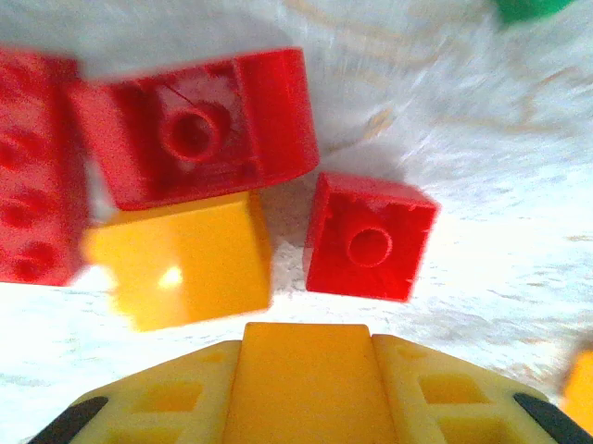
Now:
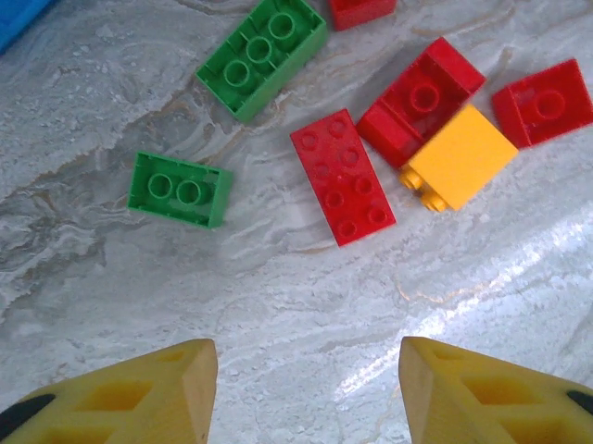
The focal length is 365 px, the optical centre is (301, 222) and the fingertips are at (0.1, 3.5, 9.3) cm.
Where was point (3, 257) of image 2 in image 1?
out of view
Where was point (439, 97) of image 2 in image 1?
[215, 149]
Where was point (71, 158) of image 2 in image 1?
out of view
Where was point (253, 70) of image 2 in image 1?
out of view
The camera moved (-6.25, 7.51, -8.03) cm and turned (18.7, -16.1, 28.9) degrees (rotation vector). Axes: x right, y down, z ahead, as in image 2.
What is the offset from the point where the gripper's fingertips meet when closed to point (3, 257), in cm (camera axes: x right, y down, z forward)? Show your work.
In image 1: out of view, so can't triangulate
Depth by eye ≈ 22.8 cm
Right of the camera ≈ -18.9 cm
Down from the camera ≈ 2.2 cm
From the fingertips = (right, down, depth) - fingertips = (-18.9, 2.2, 22.8) - (0.1, 3.5, 9.3) = (-19.0, -1.3, 13.5) cm
Between the fingers? no
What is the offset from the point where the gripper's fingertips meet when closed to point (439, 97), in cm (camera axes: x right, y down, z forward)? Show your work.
In image 1: (215, 149)
Lens distortion: small
Corrected for the turn = (215, 149) rotated by (-18.7, 16.1, -28.9) degrees = (321, 290)
Disparity in y = 290 - 97 = 193 px
Pixels from centre = 290 - 222 = 68 px
Depth = (focal length × move down - pixels from centre × move ahead) / disparity = (365 × 7.51 - 68 × (-8.03)) / 193 = (2741.15 - (-546.04)) / 193 = 3287.19 / 193 = 17.0 cm
Right of the camera = (x - centre x) × depth / focal length = (439 - 301) × 17.0 / 365 = 6.4 cm
Down from the camera = (y - centre y) × depth / focal length = (97 - 222) × 17.0 / 365 = -5.8 cm
From the fingertips = (right, down, depth) - fingertips = (6.4, -5.8, 17.0) - (0.1, 3.5, 9.3) = (6.3, -9.3, 7.7) cm
Between the fingers? no
